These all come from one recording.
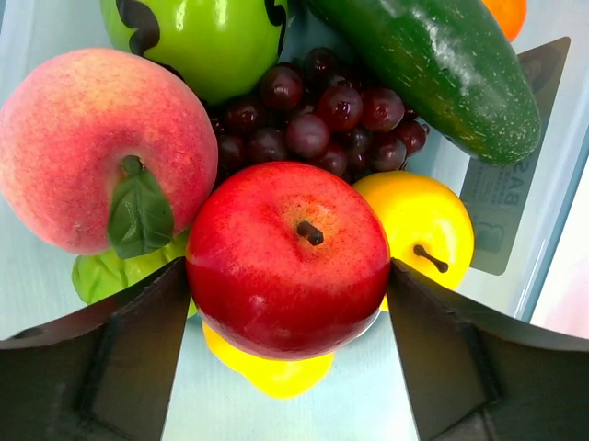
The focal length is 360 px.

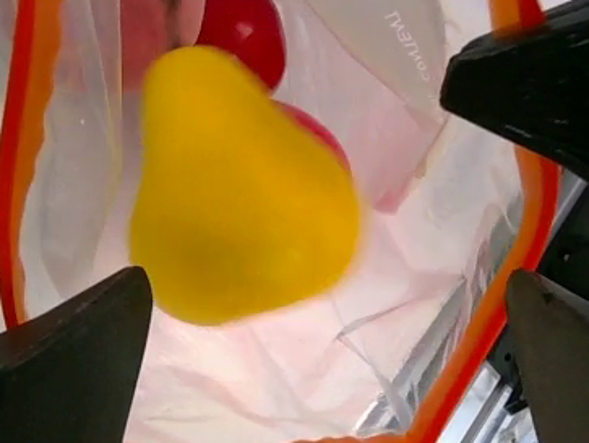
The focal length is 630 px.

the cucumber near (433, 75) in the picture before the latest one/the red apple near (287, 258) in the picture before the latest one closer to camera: The red apple
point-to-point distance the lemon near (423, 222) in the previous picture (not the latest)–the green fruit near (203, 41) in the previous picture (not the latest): 12.7 cm
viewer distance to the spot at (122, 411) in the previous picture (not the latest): 8.7 cm
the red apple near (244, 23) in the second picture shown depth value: 28.1 cm
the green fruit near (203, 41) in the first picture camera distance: 14.3 cm
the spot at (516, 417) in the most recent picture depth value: 47.3 cm
